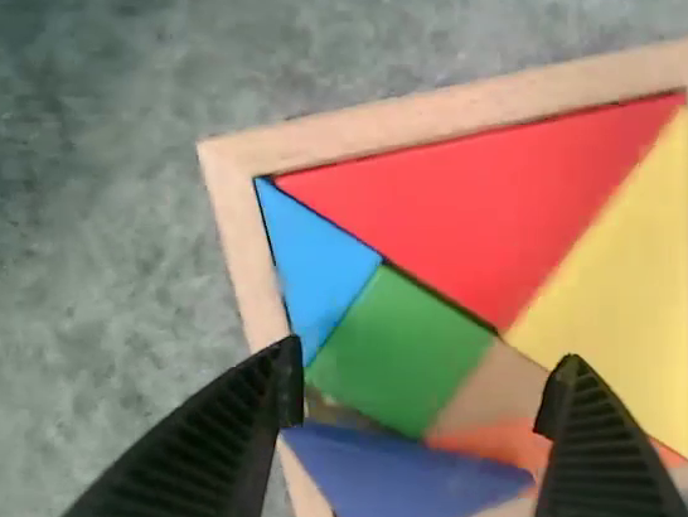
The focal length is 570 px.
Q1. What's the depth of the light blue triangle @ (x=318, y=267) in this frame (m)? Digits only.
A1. 0.137

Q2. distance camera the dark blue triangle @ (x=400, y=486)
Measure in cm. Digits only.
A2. 14.7

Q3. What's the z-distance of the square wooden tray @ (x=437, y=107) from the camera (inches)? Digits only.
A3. 5.3

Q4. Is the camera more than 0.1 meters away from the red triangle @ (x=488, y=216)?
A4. Yes

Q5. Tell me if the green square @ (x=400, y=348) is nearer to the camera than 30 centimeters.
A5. Yes

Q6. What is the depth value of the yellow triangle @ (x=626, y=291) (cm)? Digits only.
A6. 14.8

